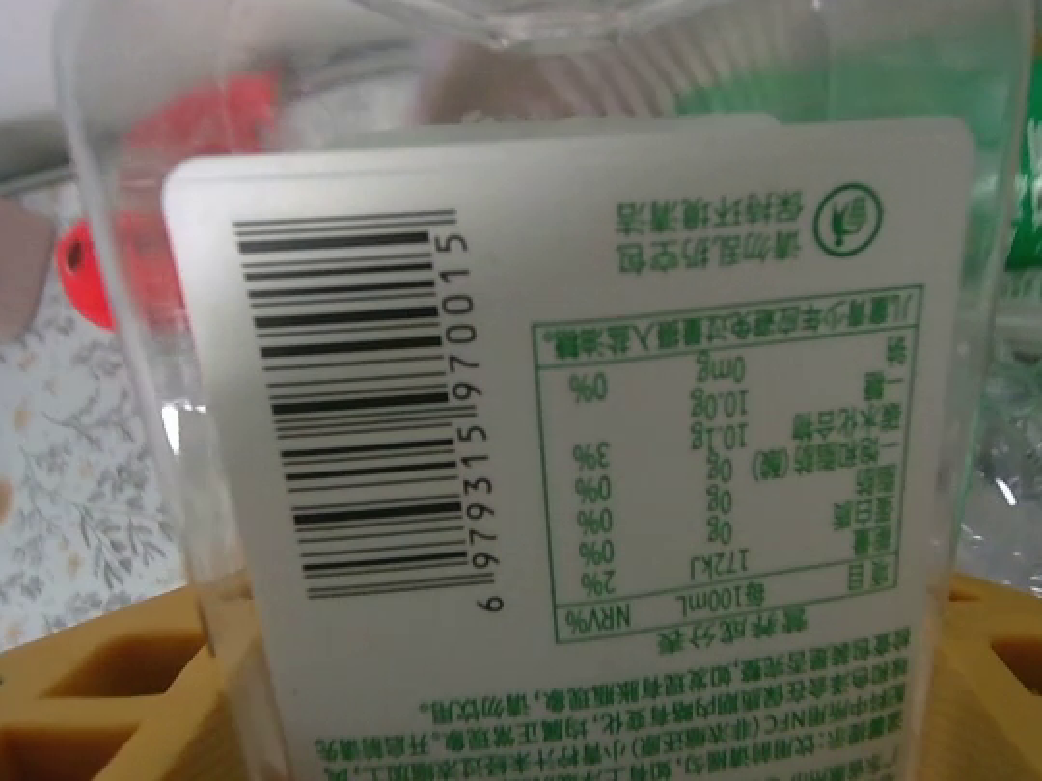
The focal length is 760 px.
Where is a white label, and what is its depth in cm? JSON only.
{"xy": [575, 413], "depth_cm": 5.4}
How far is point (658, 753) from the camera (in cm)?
6.1
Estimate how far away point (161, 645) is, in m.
0.068
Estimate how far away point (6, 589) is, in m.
0.573
